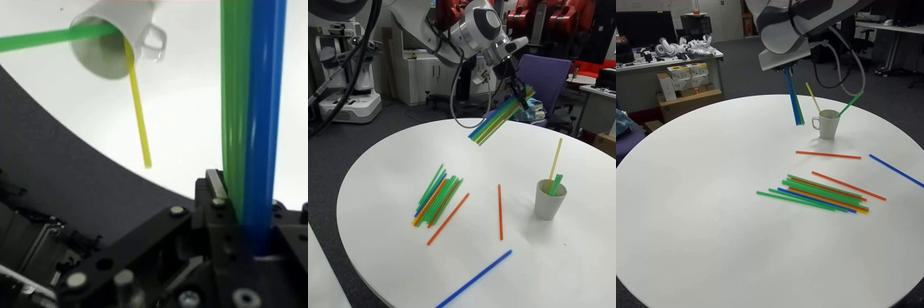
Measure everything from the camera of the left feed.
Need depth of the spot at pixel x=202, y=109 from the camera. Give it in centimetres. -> The camera is 52.6 centimetres from the spot at pixel x=202, y=109.
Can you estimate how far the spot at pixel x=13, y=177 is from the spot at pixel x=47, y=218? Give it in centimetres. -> My estimate is 80.2 centimetres.
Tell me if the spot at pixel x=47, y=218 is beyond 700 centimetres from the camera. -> No.
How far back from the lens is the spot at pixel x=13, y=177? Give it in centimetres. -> 301.2 centimetres or so.
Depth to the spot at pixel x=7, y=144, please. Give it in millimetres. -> Roughly 2522 millimetres.
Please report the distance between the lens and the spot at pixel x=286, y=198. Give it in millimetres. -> Close to 648 millimetres.
